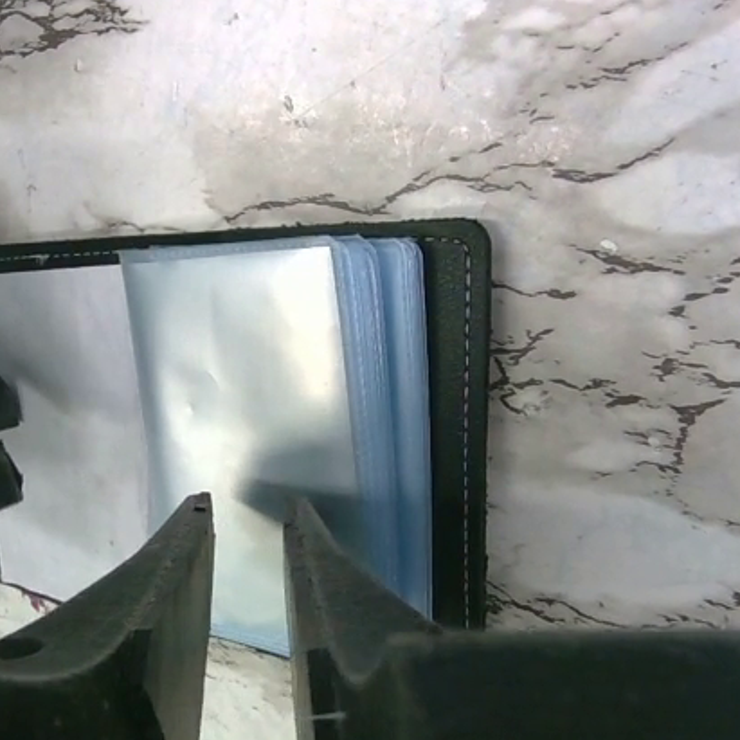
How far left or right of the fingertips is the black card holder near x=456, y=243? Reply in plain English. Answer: The left/right gap between the gripper fingers and the black card holder measures 3.9 cm right.
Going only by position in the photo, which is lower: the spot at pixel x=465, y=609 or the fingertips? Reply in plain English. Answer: In the photo, the spot at pixel x=465, y=609 appears lower than the fingertips.
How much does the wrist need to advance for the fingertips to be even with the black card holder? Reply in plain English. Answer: To be level with the black card holder, the gripper must still advance 2.5 cm.
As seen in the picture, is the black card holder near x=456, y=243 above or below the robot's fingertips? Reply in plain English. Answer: In the picture, the black card holder near x=456, y=243 is above the robot's fingertips.
